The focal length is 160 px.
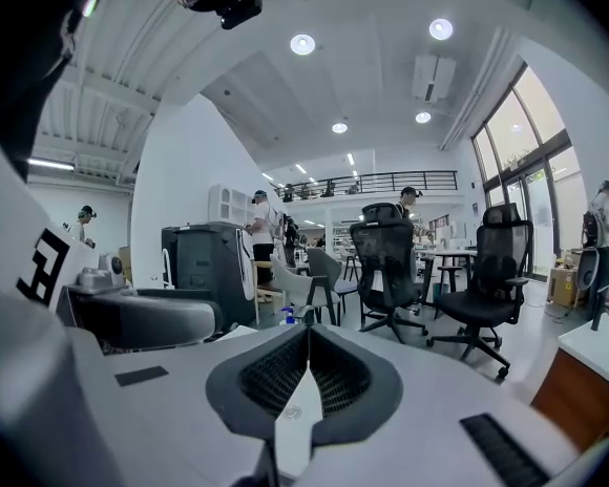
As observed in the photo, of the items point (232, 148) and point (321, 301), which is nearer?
point (321, 301)

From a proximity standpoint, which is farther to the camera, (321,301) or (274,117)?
(274,117)

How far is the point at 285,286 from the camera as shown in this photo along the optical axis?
43.15 inches

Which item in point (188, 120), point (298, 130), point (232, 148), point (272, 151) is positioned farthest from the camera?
point (272, 151)

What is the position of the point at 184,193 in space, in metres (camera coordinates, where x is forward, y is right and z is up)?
(2.054, -1.826, 0.768)

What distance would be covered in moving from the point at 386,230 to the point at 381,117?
18.442 ft

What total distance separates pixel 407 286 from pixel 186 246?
1.836 m

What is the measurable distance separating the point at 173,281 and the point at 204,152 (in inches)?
90.38

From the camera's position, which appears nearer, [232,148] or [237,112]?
[232,148]

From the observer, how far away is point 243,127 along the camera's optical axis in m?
5.293

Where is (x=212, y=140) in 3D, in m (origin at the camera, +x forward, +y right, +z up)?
(2.518, -1.754, 1.981)

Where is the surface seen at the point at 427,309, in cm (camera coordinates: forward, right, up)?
(161.7, 156.4, -82.5)

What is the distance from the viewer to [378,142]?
5009 millimetres

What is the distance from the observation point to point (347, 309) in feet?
6.366

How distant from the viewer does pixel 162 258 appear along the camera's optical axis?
1157 mm

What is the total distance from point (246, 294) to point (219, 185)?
1.976 m

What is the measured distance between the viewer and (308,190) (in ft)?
21.820

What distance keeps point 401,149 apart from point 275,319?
6.684 meters

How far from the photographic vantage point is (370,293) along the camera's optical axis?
1.141 metres

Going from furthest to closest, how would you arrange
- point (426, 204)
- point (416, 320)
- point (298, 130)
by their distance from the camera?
point (298, 130) > point (426, 204) > point (416, 320)

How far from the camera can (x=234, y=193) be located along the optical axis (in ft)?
9.217

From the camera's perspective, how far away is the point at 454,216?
156.66 inches

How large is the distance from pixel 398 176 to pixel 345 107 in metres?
2.948
